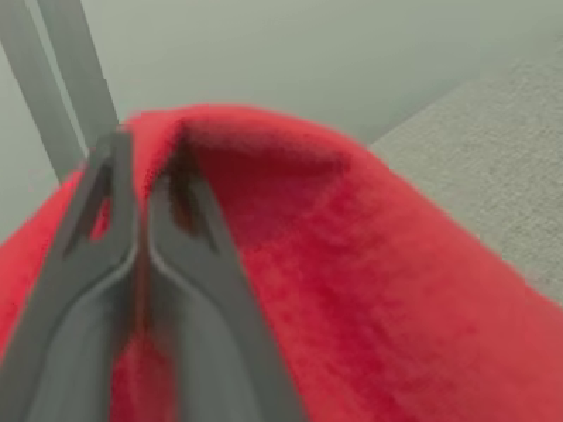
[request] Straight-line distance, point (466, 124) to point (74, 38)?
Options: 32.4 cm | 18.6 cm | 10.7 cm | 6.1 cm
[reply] 32.4 cm
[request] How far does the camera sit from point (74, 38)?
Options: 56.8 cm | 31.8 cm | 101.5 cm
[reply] 56.8 cm
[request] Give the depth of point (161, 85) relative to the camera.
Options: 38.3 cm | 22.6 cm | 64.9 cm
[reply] 64.9 cm
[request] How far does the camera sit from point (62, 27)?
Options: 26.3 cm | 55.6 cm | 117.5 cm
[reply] 55.6 cm
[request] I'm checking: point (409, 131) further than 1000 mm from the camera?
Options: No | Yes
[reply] No
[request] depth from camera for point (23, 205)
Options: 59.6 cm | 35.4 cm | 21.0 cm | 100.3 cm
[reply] 59.6 cm
